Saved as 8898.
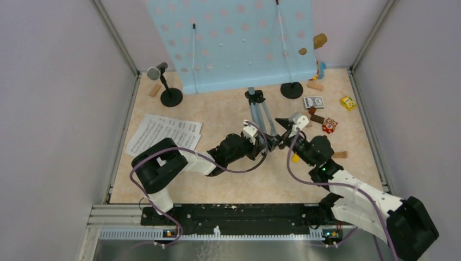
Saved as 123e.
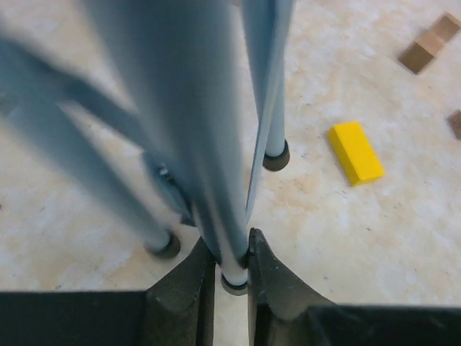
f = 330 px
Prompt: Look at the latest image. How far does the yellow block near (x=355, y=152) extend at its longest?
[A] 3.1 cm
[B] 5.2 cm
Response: [B] 5.2 cm

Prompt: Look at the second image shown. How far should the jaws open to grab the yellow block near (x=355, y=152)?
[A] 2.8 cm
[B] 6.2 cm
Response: [A] 2.8 cm

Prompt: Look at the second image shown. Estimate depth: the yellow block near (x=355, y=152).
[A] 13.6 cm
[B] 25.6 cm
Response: [B] 25.6 cm

